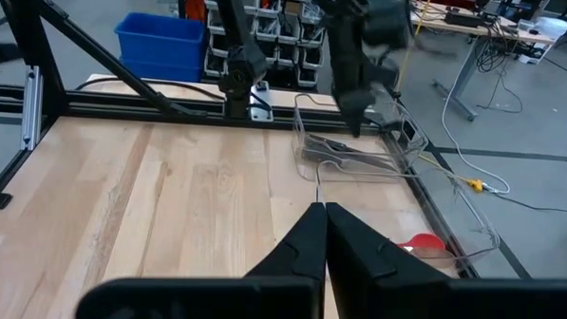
**Given the spot at 463,65 and the spot at 429,26, return the one closer to the camera. Tell me briefly.**
The spot at 429,26 is nearer the lens.

**how far away is the spot at 180,29 from the camera in this shot
Tell me briefly.**
Maybe 2.37 m.

**Tell me the distance from the viewpoint to the spot at 156,265. Tell me briefly.**
I'd estimate 0.43 m.

**Estimate the distance between the camera and the spot at 165,78. Tell me briefly.**
I'd estimate 2.24 m.

**How far off is the spot at 287,159 from whoever took this picture? Tell me briefly.**
The depth is 0.65 m.

